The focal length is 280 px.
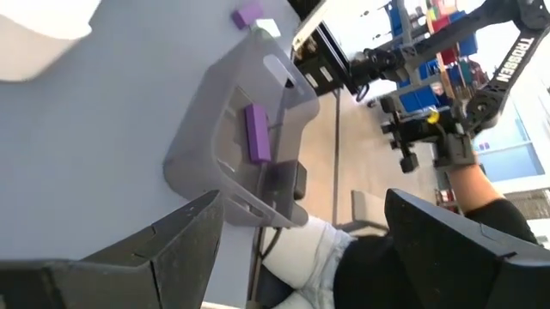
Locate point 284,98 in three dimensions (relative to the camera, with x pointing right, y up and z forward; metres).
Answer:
(0.009, 0.083, 0.392)

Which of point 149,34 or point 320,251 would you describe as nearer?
point 149,34

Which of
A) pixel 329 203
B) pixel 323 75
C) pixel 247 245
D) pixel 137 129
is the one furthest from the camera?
pixel 329 203

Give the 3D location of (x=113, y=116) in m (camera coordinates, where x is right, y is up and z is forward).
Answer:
(-0.138, 0.035, 0.233)

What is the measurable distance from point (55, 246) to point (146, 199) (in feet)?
0.231

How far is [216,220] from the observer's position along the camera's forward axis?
98 millimetres

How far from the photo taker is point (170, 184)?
0.259 metres

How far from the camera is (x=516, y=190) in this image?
4.016 metres

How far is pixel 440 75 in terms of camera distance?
3.020m

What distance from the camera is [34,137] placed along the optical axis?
18.6cm

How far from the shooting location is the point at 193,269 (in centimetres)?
7.9

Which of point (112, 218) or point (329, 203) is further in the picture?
point (329, 203)

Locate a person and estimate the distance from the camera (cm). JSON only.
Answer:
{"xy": [474, 187], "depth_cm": 53.7}

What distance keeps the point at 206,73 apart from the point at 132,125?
0.123m

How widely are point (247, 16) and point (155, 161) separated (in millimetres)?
278

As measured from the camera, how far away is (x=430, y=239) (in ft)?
0.255

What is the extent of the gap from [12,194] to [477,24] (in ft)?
2.591

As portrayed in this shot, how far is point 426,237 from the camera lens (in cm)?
7.9
